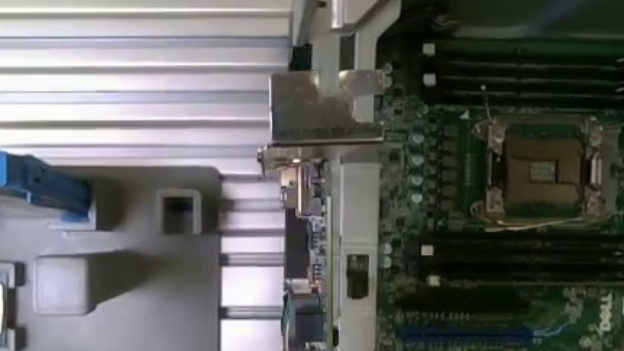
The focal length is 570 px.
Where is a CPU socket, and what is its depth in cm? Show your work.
Pixel: (549, 161)
Edge pixels: (486, 168), (611, 171)
Size in the image = √((611 - 486)² + (171 - 168)²) = 125 px
Physical size ≈ 8.5 cm
Distance from the camera = focal length × physical size / size in the image = 570 × 8.5 / 125 = 38.8 cm
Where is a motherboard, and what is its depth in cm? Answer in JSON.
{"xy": [549, 324], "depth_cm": 40.3}
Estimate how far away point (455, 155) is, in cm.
39.6
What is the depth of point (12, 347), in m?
0.405
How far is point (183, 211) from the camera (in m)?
0.410
